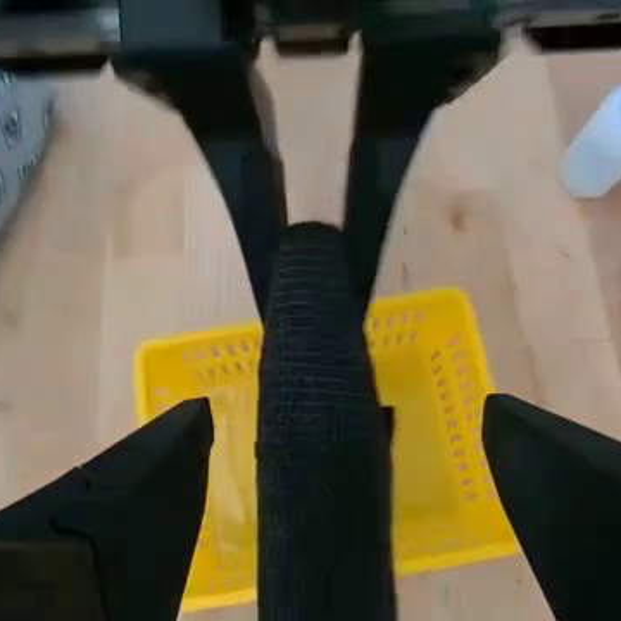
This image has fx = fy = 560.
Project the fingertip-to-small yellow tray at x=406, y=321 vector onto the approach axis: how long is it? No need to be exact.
15 centimeters
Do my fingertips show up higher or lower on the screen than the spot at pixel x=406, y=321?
lower
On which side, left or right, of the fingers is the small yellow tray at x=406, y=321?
right
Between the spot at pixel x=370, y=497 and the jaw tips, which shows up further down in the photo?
the spot at pixel x=370, y=497
